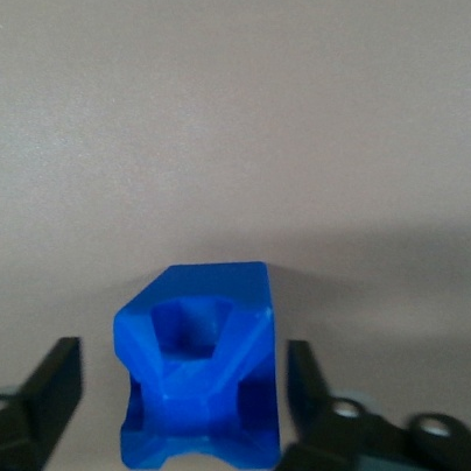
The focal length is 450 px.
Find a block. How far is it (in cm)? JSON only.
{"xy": [195, 334], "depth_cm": 12.9}
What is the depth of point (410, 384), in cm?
19.8
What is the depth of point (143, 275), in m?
0.207
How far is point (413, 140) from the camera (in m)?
0.198
